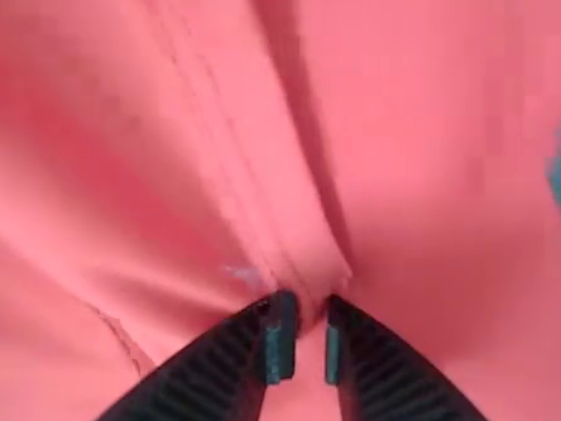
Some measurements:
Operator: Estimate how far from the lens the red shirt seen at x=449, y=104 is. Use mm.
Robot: 101 mm
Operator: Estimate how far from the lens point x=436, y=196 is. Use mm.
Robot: 109 mm
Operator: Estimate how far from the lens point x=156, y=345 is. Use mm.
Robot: 136 mm
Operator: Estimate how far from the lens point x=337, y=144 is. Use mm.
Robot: 108 mm
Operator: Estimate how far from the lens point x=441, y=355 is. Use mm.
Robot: 128 mm
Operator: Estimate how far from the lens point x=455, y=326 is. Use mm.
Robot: 124 mm
